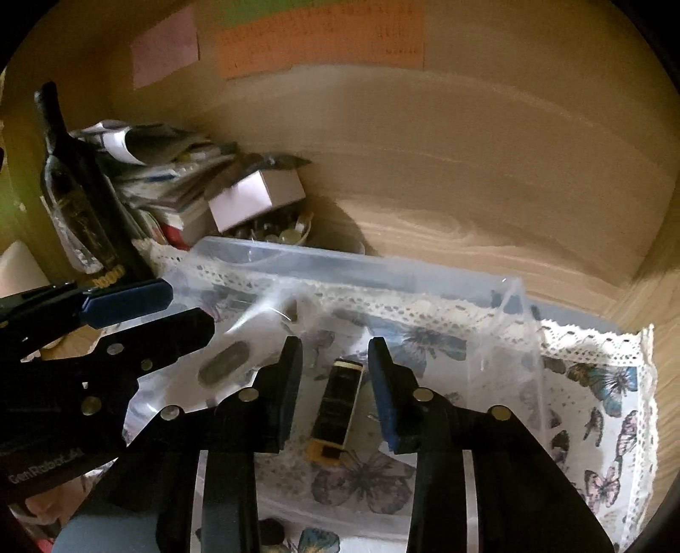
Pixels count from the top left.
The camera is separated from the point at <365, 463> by 14.0 cm.
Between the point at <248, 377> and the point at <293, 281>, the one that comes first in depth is the point at <248, 377>.
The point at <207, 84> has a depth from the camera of 20.8 cm.
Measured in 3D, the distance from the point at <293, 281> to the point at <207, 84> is 24.8 cm.
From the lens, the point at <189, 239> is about 23.4 cm away.
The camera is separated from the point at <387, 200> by 25.0 cm.
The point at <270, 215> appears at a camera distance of 24.1 cm.
